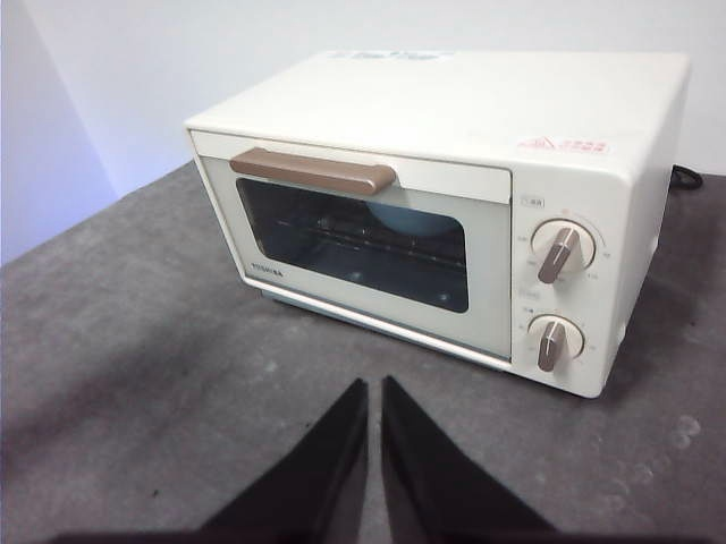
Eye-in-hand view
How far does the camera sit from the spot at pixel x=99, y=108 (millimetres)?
1082 mm
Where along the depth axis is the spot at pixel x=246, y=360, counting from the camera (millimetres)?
484 mm
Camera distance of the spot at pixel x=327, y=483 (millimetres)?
77 mm
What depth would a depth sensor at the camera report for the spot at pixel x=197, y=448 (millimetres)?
413 mm
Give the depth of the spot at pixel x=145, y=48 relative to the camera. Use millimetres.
924 mm
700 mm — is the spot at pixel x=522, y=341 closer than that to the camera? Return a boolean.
true
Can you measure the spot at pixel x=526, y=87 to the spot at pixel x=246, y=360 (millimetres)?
338 mm
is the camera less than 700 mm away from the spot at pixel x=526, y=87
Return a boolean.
true
